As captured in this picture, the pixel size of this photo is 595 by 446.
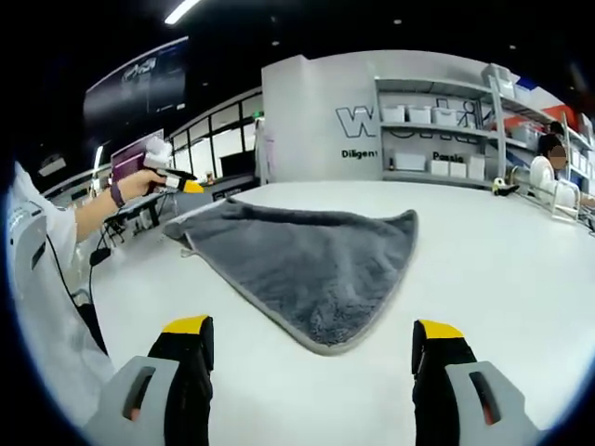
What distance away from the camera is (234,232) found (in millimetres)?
418

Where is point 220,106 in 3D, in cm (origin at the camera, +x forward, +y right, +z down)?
(347.1, -198.8, -284.5)

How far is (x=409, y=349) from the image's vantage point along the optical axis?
133mm

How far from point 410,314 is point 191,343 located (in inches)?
7.61

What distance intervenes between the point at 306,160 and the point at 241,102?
2.267m

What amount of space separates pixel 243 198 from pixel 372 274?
787 millimetres

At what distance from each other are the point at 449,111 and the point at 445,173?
0.767 meters

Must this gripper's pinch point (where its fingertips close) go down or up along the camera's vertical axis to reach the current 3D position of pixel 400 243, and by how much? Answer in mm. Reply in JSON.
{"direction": "up", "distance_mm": 36}

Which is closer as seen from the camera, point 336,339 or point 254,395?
point 254,395

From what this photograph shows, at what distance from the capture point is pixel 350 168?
2.665 metres

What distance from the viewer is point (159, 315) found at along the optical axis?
0.606ft

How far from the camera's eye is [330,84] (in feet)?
7.409

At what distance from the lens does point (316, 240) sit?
34.3cm

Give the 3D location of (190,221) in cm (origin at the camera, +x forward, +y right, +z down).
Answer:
(55.8, -38.6, -3.3)

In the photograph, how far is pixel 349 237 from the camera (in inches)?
13.28

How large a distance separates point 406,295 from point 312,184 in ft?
3.058

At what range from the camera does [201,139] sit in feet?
13.514

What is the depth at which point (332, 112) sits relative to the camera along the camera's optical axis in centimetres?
244.0

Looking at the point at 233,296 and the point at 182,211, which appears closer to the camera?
the point at 233,296

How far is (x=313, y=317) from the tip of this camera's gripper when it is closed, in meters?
0.059

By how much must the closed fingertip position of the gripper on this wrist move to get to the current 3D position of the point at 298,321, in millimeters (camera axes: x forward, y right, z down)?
(49, -21, 31)

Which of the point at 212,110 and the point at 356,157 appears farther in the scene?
the point at 212,110

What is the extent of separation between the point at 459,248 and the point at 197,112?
5.501 m

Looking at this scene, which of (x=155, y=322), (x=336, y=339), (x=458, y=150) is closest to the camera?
(x=336, y=339)

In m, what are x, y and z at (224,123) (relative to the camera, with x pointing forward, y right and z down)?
(3.702, -1.918, -2.484)

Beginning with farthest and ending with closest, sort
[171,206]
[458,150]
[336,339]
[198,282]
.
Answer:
1. [171,206]
2. [458,150]
3. [198,282]
4. [336,339]

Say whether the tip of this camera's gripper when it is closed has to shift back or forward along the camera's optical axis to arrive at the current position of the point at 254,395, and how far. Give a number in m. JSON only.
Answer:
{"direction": "back", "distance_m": 0.020}
